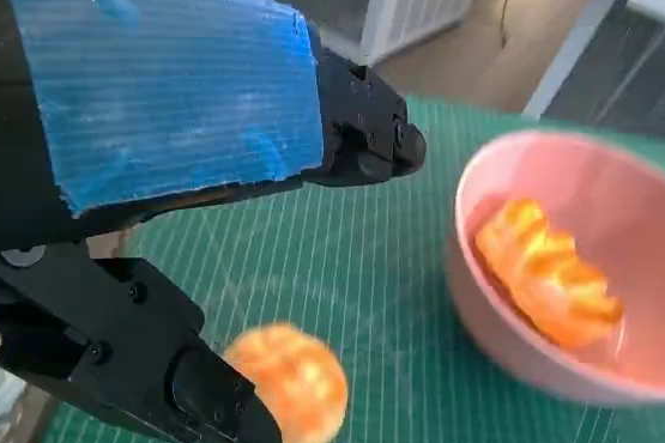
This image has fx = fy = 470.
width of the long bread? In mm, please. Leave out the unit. 55
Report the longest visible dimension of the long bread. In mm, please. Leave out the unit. 104
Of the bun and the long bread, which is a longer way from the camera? long bread
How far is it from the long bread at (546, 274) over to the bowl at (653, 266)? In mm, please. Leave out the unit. 98
